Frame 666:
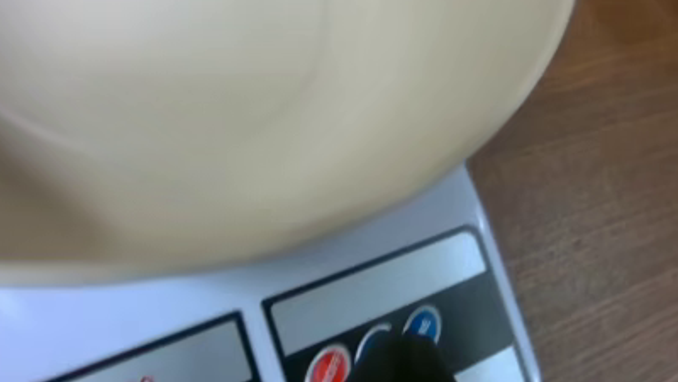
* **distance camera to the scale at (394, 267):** 0.157 metres
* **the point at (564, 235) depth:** 0.199 metres
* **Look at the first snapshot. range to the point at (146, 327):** 0.138 metres
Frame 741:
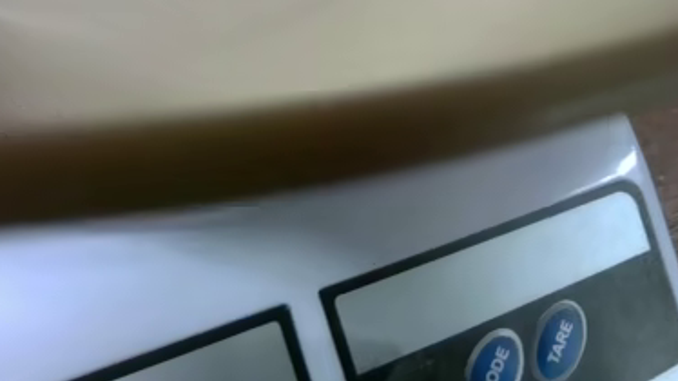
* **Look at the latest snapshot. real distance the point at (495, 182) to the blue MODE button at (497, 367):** 0.033 metres
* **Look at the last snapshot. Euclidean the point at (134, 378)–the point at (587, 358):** 0.077 metres
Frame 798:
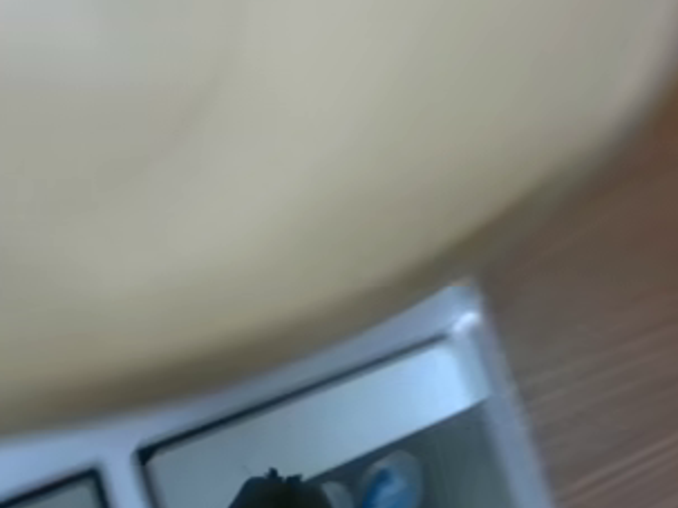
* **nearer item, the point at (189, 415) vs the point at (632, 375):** the point at (189, 415)
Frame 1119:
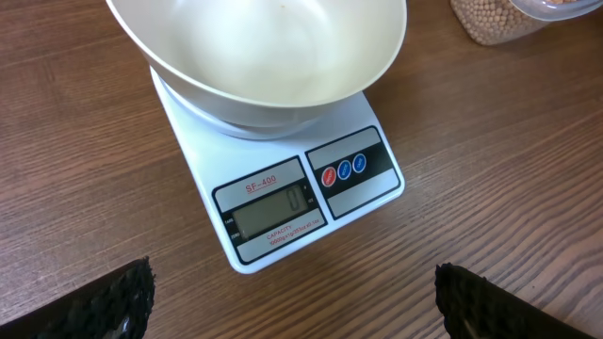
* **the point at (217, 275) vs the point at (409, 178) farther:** the point at (409, 178)
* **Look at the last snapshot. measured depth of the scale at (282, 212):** 0.216 metres
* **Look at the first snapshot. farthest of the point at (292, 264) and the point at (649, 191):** the point at (649, 191)
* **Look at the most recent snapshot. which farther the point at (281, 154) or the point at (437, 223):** the point at (437, 223)
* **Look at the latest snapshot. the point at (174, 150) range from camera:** 0.227 metres
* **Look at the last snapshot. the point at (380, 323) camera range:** 0.229 metres
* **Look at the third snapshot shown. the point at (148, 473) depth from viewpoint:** 0.114 metres
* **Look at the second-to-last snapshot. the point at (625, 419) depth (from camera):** 0.180 metres
